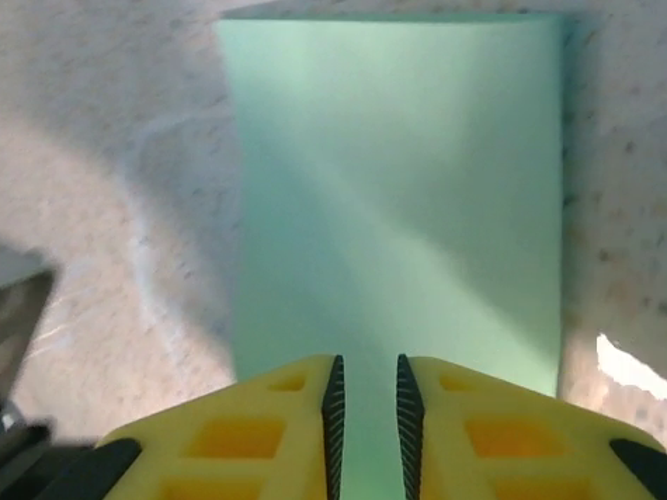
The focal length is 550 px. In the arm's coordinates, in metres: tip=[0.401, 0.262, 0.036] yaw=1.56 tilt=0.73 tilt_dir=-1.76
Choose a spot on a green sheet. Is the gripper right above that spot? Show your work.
Green sheet: pixel (399, 136)
Going straight down, the gripper lands at: (456, 314)
Gap right in the picture ~ -0.013 m
Gap up in the picture ~ 0.035 m
Picture right, in the arm's axes = (cos(yaw), sin(yaw)) = (cos(1.56), sin(1.56)) = (0.011, 1.000)
Picture up, in the arm's axes = (-sin(yaw), cos(yaw)) = (-1.000, 0.011)
Move = gap right * picture right + gap up * picture up = -0.013 * (0.011, 1.000) + 0.035 * (-1.000, 0.011) = (-0.035, -0.013) m
New position = tip + move = (0.401, 0.262) + (-0.035, -0.013) = (0.366, 0.249) m
Distance to move = sqrt((-0.035)**2 + (-0.013)**2) = 0.037 m
Lined up (within 0.02 m)? 0.037 >= 0.02, so no
